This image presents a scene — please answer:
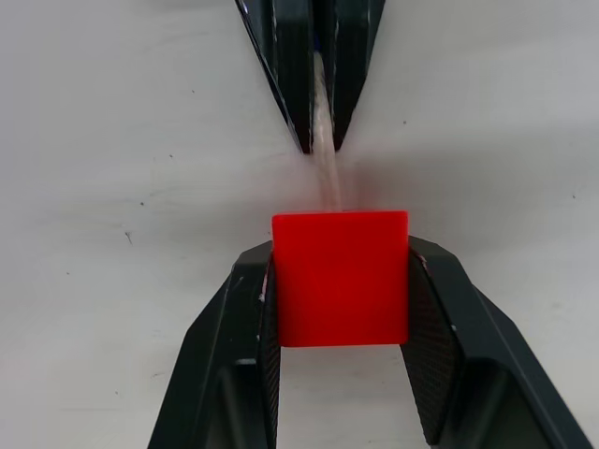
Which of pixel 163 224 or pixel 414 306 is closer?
pixel 414 306

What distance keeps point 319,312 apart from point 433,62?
0.071 metres

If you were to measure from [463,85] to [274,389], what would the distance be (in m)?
0.088

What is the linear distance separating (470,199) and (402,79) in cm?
3.7

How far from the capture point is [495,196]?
101 mm

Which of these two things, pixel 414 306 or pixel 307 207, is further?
pixel 307 207

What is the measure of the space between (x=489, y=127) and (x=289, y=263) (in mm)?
67

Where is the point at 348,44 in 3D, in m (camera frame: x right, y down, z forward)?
(0.011, -0.040, 0.082)

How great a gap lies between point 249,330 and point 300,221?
26 millimetres

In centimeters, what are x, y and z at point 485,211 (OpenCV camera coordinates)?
(5.1, -0.3, 10.1)

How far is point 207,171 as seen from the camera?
0.340 ft

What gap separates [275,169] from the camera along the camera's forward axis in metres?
0.103

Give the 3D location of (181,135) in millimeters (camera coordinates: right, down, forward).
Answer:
(-33, -24, 102)

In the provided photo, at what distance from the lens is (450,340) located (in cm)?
6.0

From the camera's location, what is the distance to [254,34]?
0.080 metres

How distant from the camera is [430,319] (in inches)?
2.62

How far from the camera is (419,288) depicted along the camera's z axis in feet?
0.238

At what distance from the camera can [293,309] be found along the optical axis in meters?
0.079

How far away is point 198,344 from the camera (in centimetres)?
6.3

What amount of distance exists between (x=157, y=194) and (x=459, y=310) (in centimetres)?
8.4
